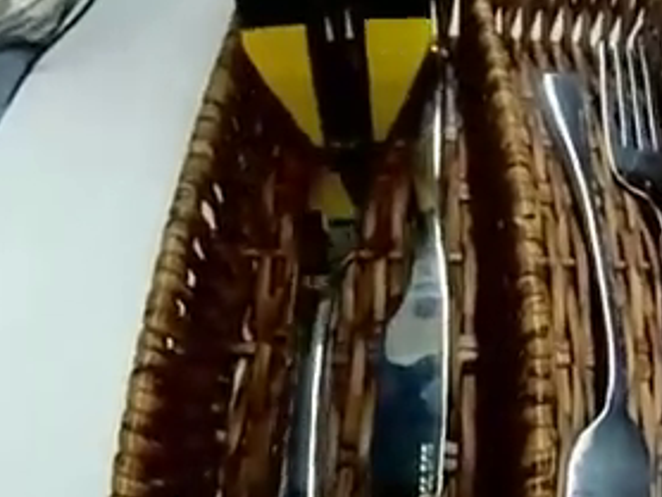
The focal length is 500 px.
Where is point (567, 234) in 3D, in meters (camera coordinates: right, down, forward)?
(0.076, -0.007, 0.150)

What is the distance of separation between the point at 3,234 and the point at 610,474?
25.8 centimetres

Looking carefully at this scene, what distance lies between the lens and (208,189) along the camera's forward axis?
130mm

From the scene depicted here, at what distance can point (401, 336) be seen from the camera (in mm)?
142

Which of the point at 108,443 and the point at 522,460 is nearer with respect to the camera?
the point at 522,460

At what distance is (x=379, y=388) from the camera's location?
0.442 feet

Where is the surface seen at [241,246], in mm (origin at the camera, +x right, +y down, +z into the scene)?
(-27, -1, 153)

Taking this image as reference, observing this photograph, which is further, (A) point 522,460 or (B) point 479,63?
(B) point 479,63

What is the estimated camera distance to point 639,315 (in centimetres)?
13.3

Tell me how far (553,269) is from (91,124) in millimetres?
218

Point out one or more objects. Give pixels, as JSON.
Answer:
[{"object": "brown wicker tray", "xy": [506, 362]}]

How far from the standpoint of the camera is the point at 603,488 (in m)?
0.109

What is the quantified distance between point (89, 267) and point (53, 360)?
0.040m

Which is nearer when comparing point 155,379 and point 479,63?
point 155,379

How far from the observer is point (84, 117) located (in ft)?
0.778

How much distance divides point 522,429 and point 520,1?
166 millimetres

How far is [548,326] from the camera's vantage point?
0.098 m

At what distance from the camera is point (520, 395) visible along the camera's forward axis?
0.097 m
